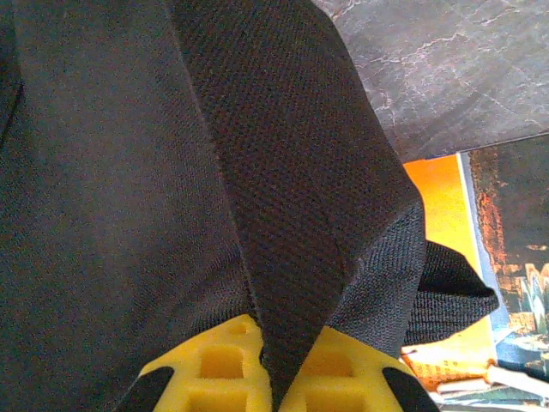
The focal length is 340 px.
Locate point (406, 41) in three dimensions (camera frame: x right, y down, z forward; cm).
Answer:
(7.2, -9.1, 18.8)

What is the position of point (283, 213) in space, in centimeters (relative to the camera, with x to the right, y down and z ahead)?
(0.1, 0.2, 6.6)

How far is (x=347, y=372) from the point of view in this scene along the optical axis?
7.0 cm

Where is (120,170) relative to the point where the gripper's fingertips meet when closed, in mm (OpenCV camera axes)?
(-73, -50, 61)

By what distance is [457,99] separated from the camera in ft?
0.605

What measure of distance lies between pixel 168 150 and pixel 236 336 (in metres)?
0.093

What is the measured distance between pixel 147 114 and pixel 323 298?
4.68 inches

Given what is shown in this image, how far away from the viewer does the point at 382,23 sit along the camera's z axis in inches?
7.53

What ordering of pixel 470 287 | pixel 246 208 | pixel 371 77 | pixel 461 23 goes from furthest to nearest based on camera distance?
pixel 371 77 > pixel 461 23 > pixel 470 287 > pixel 246 208

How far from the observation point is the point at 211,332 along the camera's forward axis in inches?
3.05

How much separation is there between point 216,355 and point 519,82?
193 millimetres

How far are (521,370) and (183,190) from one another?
21.4 cm

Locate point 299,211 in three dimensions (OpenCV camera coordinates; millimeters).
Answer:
(4, 2, 69)

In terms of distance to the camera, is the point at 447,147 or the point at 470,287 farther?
the point at 447,147

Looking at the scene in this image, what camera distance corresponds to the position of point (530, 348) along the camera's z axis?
0.188m

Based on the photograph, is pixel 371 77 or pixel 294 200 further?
pixel 371 77

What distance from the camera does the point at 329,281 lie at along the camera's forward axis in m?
0.065

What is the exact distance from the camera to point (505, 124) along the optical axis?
17.7cm

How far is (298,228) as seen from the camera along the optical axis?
6.7 cm

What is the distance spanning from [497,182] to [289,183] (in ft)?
0.521

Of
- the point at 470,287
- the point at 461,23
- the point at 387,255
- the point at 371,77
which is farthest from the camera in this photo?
the point at 371,77

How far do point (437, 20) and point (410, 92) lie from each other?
0.038m

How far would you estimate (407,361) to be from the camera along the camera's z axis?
0.222 metres

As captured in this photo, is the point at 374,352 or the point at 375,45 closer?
the point at 374,352

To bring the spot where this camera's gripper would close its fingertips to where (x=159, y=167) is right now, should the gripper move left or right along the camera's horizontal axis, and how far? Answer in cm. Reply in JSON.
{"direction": "left", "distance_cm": 5.2}

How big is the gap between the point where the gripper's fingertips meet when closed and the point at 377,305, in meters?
0.034

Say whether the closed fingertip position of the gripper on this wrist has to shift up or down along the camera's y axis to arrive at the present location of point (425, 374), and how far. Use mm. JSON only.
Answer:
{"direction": "down", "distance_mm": 78}
